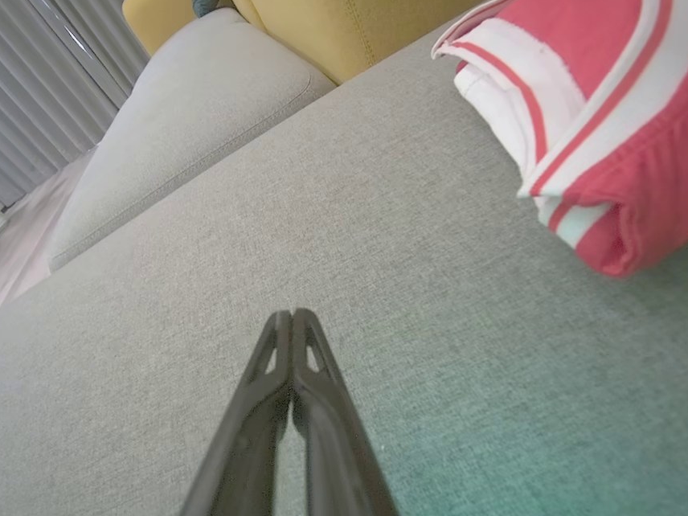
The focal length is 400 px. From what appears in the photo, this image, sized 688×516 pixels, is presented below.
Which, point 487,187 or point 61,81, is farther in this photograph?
point 61,81

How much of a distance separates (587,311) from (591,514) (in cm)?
6.0

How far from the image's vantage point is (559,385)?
0.124m

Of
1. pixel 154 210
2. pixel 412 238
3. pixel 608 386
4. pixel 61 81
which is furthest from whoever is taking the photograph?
pixel 61 81

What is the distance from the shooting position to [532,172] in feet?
0.439

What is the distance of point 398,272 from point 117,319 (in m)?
0.183

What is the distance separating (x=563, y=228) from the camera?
0.135 metres

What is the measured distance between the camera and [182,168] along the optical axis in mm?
568

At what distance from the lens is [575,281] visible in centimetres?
14.4

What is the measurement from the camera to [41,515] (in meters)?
0.156

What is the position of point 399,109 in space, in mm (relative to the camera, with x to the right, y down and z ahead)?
(35, -96, 274)

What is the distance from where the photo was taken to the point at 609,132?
122mm

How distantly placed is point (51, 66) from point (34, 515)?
12.691ft

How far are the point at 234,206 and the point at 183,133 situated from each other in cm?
40.1

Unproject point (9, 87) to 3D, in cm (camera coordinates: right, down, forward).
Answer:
(-265.0, -138.0, 286.6)

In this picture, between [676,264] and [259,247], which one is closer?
[676,264]

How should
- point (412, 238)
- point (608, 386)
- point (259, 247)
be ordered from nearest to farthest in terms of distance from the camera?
1. point (608, 386)
2. point (412, 238)
3. point (259, 247)

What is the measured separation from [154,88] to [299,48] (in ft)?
1.479

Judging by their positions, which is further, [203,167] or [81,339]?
[203,167]

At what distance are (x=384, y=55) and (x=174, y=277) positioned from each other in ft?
1.361

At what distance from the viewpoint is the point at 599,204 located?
11.1cm

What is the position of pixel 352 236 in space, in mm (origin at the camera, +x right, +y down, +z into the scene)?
(4, -10, 198)

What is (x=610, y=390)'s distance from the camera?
0.119m
